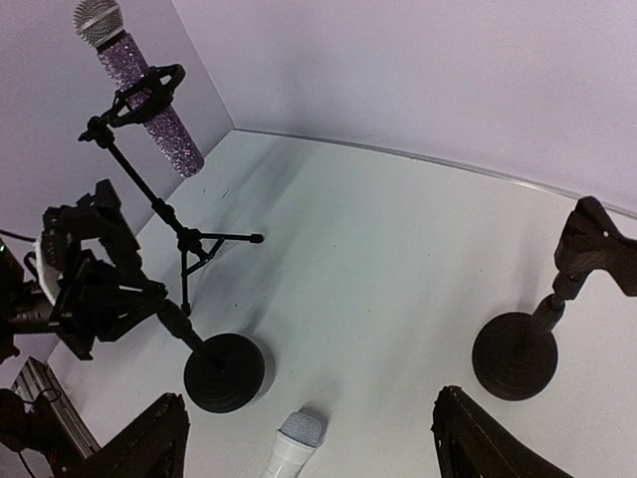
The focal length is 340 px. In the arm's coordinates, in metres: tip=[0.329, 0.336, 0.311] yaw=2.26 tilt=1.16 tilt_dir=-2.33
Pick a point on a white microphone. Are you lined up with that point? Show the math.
White microphone: pixel (297, 442)
Spot straight below the gripper: (385, 455)
Offset right in the picture ~ -0.089 m
Offset up in the picture ~ 0.018 m
Picture right, in the arm's axes = (cos(yaw), sin(yaw)) = (cos(2.26), sin(2.26)) = (-0.636, 0.772)
Picture up, in the arm's axes = (-sin(yaw), cos(yaw)) = (-0.772, -0.636)
Move = offset right * picture right + offset up * picture up = -0.089 * (-0.636, 0.772) + 0.018 * (-0.772, -0.636) = (0.043, -0.080) m
Target = tip + move = (0.329, 0.336) + (0.043, -0.080) = (0.372, 0.256) m
Distance to move = sqrt(0.043**2 + (-0.080)**2) = 0.091 m
Lined up (within 0.02 m)? 0.091 >= 0.02, so no
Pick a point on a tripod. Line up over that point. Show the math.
Tripod: pixel (98, 131)
Spot straight below the gripper: (385, 455)
Offset right in the picture ~ -0.253 m
Offset up in the picture ~ 0.290 m
Picture right, in the arm's axes = (cos(yaw), sin(yaw)) = (cos(2.26), sin(2.26)) = (-0.636, 0.772)
Picture up, in the arm's axes = (-sin(yaw), cos(yaw)) = (-0.772, -0.636)
Move = offset right * picture right + offset up * picture up = -0.253 * (-0.636, 0.772) + 0.290 * (-0.772, -0.636) = (-0.063, -0.380) m
Target = tip + move = (0.329, 0.336) + (-0.063, -0.380) = (0.266, -0.044) m
Distance to move = sqrt((-0.063)**2 + (-0.380)**2) = 0.385 m
Lined up already (within 0.02 m)? 0.385 >= 0.02, so no
